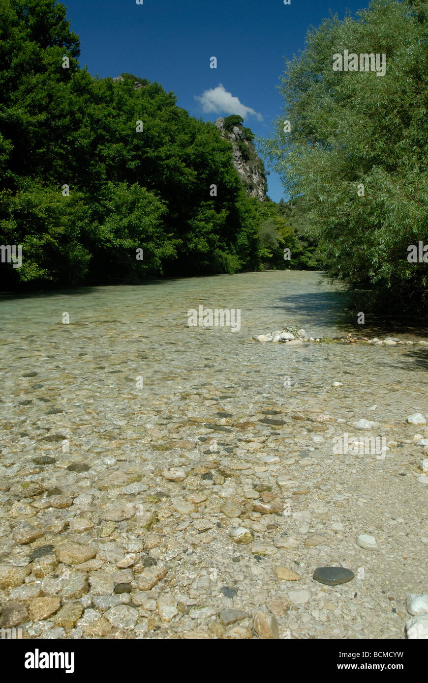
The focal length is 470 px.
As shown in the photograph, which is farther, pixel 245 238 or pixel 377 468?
pixel 245 238

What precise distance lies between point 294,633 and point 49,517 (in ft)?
6.05

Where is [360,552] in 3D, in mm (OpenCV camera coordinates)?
(899, 1294, 2854)

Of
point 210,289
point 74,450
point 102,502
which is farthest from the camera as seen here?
point 210,289

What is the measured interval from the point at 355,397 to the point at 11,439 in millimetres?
4100

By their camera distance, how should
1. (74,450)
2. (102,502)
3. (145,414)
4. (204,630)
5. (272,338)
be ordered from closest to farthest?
1. (204,630)
2. (102,502)
3. (74,450)
4. (145,414)
5. (272,338)

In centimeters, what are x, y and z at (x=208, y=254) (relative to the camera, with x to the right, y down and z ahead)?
(-49, -819, 4394)

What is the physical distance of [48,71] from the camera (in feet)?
77.2

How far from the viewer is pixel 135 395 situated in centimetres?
611

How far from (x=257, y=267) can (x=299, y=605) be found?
62.2 meters

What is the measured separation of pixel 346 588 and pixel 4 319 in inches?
517

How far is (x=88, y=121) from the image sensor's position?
1040 inches

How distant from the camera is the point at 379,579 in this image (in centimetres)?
262

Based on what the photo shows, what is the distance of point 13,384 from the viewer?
6.56 metres

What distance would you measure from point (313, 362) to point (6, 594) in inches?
254

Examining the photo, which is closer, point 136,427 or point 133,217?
point 136,427

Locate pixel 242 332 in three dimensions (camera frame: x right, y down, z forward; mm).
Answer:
(714, -226, 11562)

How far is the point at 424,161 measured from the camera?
10.1 metres

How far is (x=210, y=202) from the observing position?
43688 mm

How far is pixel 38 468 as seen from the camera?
3980mm

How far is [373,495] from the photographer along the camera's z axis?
3531 millimetres

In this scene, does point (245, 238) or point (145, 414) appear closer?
point (145, 414)

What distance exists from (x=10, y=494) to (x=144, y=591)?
155 centimetres
